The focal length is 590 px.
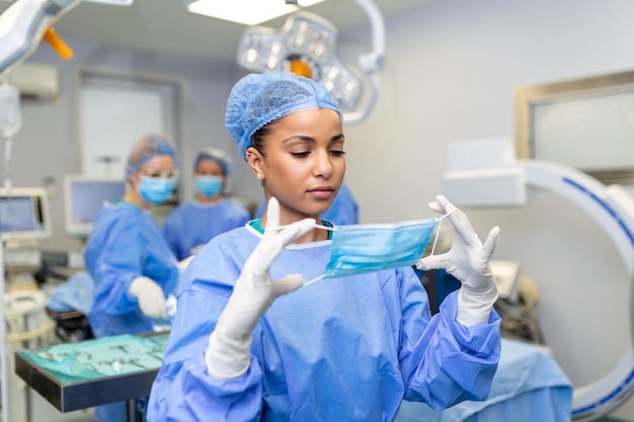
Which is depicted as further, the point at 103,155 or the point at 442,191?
the point at 103,155

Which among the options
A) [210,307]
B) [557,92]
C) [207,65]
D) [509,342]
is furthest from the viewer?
[207,65]

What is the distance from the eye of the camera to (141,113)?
4.76 metres

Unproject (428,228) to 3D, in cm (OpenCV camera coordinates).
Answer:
(18, 3, 94)

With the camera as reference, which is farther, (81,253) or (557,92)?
(81,253)

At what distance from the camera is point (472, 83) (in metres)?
3.43

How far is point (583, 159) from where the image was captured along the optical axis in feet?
9.46

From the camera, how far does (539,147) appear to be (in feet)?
10.2

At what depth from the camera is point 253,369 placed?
832mm

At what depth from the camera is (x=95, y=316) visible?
86.0 inches

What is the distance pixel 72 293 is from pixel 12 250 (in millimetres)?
697

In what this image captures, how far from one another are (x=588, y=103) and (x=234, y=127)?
2212mm

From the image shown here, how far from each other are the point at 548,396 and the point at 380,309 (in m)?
1.09

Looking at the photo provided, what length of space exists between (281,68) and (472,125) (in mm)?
1568

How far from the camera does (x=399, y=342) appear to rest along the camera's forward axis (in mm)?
1062

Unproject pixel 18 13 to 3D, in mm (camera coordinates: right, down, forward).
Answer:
(-664, -440, 1313)

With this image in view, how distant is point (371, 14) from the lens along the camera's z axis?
2.28 metres

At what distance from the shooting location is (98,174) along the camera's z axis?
180 inches

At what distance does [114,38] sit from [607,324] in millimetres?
3129

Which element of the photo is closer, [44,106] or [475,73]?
[475,73]

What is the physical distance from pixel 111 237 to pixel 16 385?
65 centimetres

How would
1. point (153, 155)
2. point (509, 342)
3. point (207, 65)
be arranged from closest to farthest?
point (509, 342), point (153, 155), point (207, 65)

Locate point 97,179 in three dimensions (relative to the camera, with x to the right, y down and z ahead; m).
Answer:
(-1.34, -0.19, 3.61)
